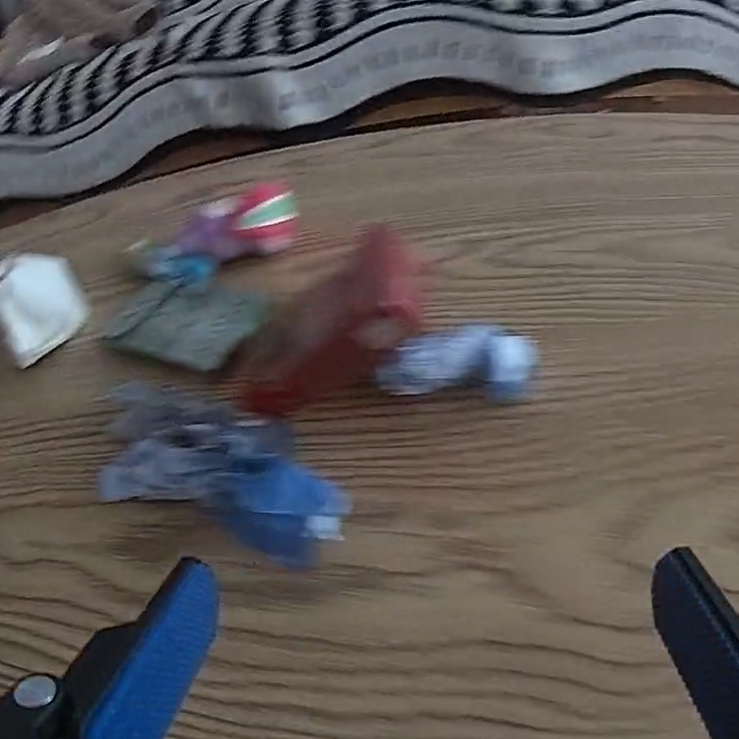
If the red packet at [345, 326] were pushed sideways until it fit snugly against the pale blue wrapper, which way would it travel in the photo, right or left? Right
Which of the red packet at [345, 326] or the pale blue wrapper does not have the other one to its right, from the camera's view? The pale blue wrapper
